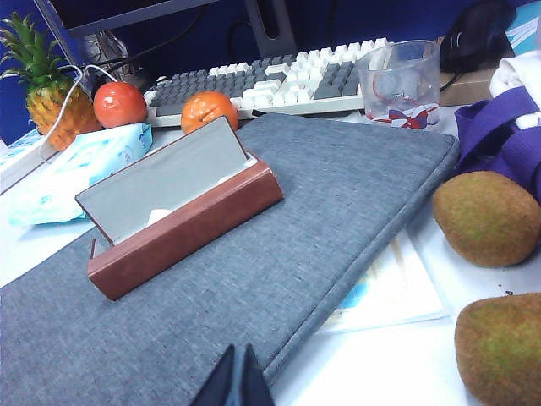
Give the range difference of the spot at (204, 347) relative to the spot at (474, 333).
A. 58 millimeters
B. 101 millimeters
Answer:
A. 58 millimeters
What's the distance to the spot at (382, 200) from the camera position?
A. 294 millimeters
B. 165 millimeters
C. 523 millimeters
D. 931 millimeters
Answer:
A. 294 millimeters
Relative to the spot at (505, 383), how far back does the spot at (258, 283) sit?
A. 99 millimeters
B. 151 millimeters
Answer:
A. 99 millimeters
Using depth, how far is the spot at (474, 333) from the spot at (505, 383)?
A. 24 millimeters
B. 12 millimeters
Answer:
A. 24 millimeters
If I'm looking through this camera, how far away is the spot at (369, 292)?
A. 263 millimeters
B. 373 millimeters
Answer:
A. 263 millimeters
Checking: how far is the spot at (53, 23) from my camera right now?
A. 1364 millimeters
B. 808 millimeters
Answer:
B. 808 millimeters
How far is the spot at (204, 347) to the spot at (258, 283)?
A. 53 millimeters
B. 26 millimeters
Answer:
A. 53 millimeters
